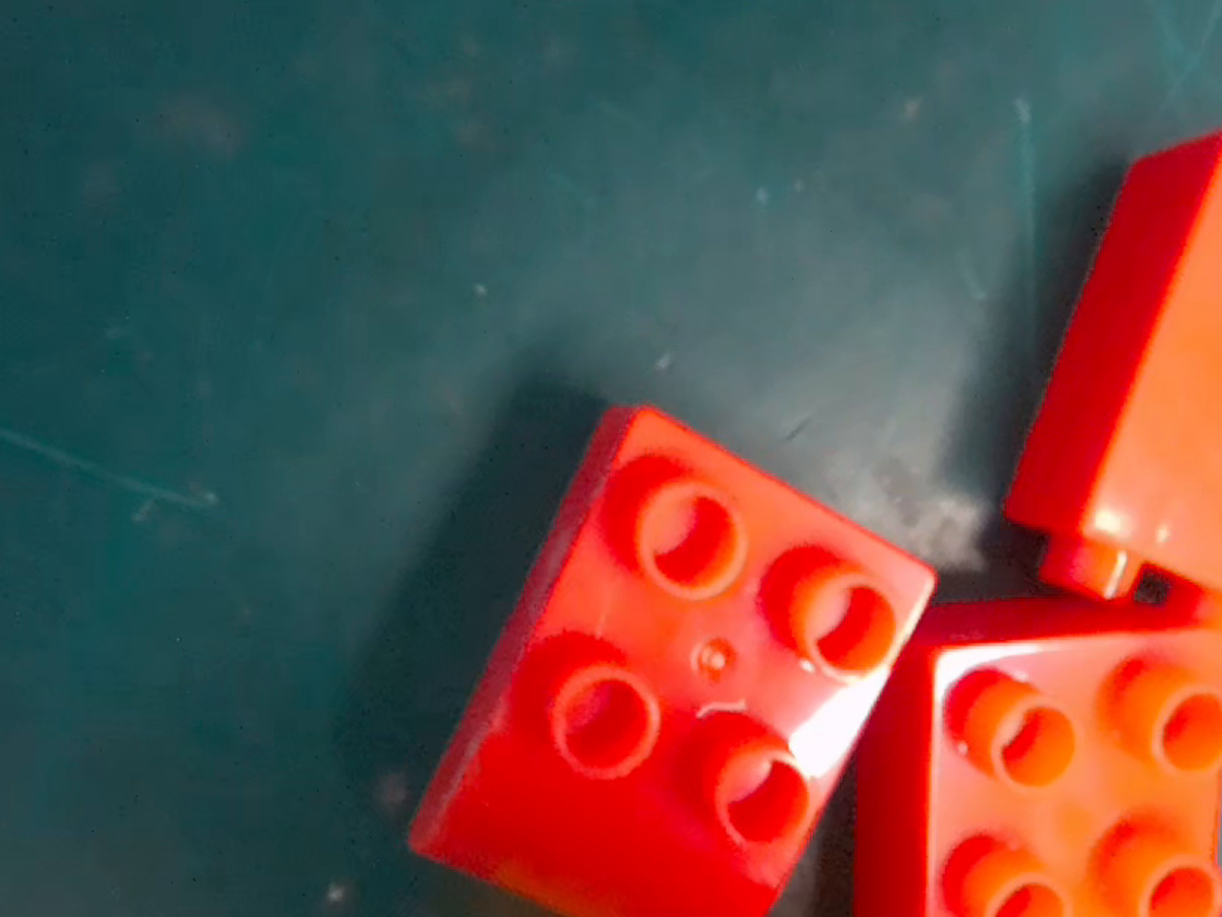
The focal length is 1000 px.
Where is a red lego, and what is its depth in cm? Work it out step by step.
Pixel: (689, 664)
Edge pixels: (568, 914), (778, 483)
Size in the image = √((778 - 568)² + (914 - 483)²) = 479 px
Real size ≈ 4.2 cm
Depth = focal length × real size / size in the image = 1000 × 4.2 / 479 = 8.8 cm
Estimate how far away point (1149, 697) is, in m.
0.095
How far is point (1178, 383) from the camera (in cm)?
9.6
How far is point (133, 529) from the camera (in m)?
0.098
